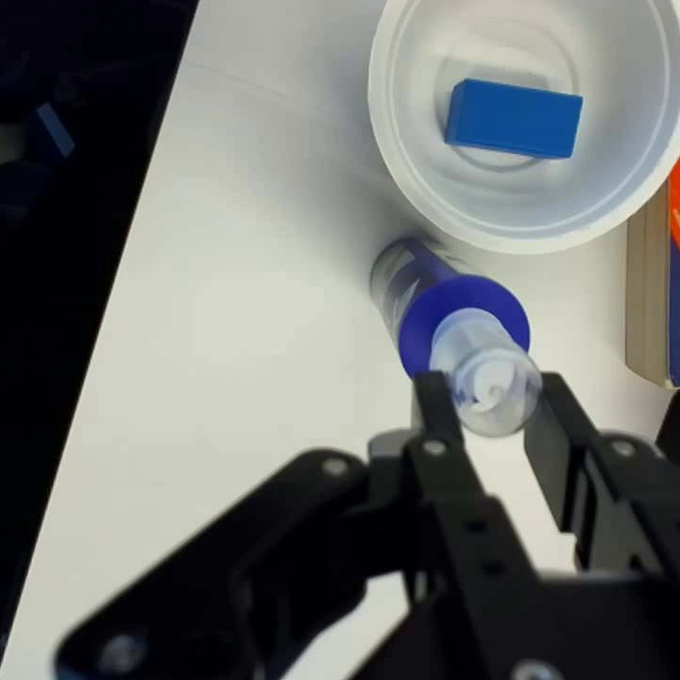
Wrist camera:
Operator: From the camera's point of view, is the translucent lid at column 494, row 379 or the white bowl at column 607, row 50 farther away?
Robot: the white bowl
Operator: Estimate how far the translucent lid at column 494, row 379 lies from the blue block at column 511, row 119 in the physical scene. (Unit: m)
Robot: 0.216 m
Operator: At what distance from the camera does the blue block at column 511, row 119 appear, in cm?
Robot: 34.4 cm
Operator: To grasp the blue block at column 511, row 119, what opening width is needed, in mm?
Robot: 31 mm
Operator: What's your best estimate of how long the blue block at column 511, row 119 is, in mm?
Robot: 64 mm
